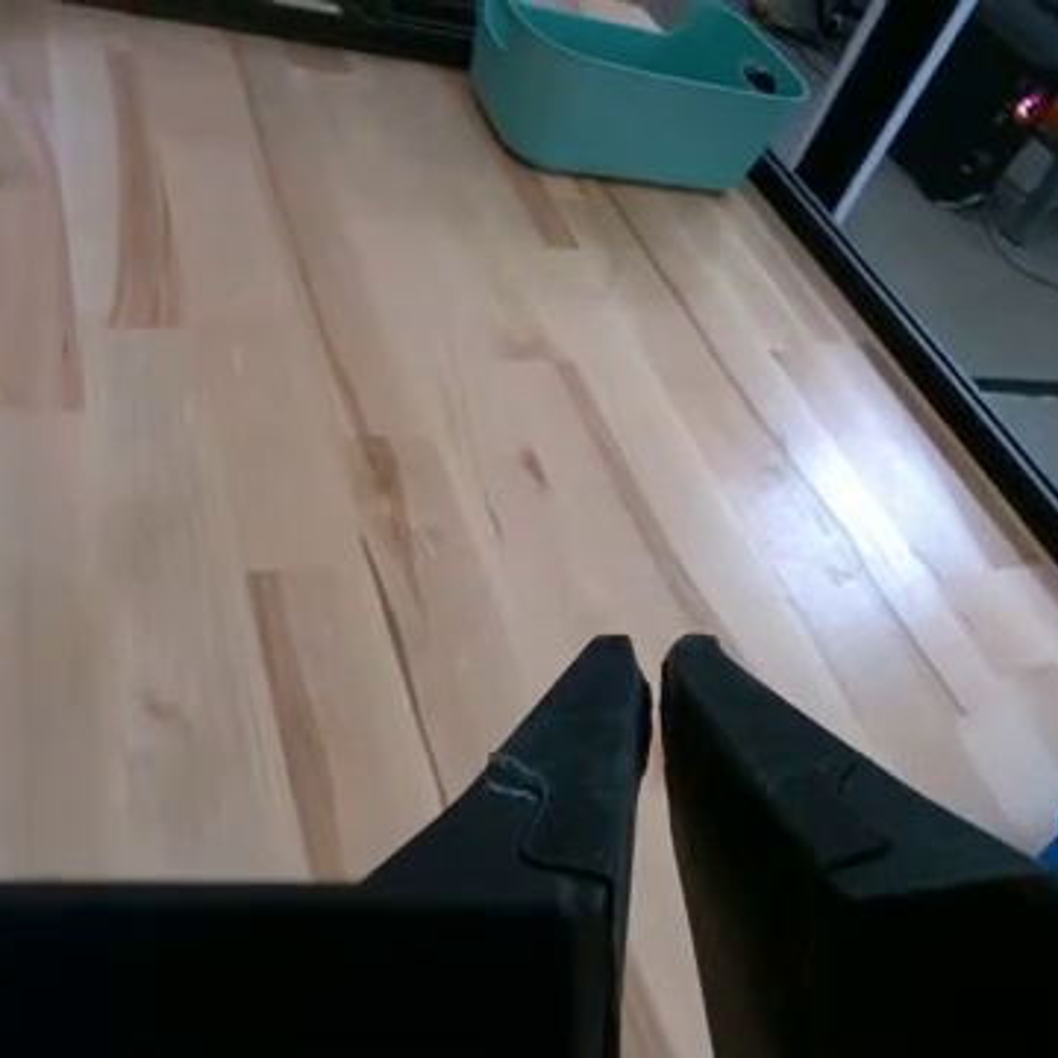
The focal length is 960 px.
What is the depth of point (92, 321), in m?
0.381
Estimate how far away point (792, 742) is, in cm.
7.9
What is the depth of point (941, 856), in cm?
6.1
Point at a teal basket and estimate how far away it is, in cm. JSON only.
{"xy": [615, 101], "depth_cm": 55.7}
